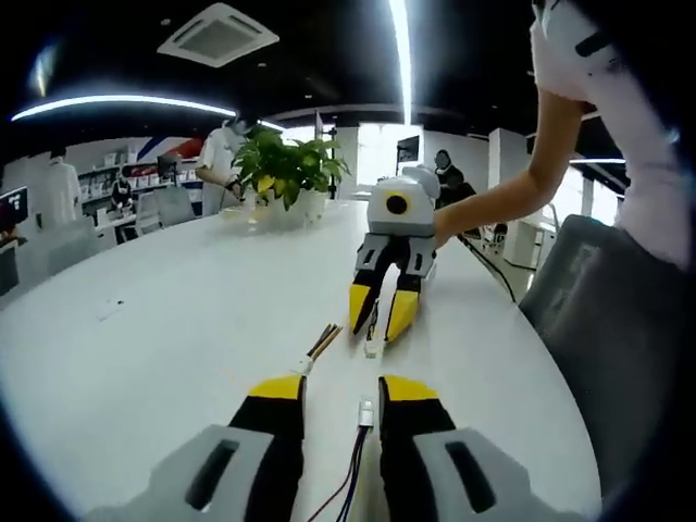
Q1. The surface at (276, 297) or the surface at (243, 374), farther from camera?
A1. surface at (276, 297)

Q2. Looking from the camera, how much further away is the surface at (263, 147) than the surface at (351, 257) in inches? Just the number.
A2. 5.0

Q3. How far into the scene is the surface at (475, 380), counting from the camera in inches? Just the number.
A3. 6.3

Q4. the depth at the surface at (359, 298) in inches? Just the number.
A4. 8.3

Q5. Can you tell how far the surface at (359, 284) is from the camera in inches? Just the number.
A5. 8.7

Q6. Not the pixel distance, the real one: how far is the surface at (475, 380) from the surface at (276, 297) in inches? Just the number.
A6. 9.9

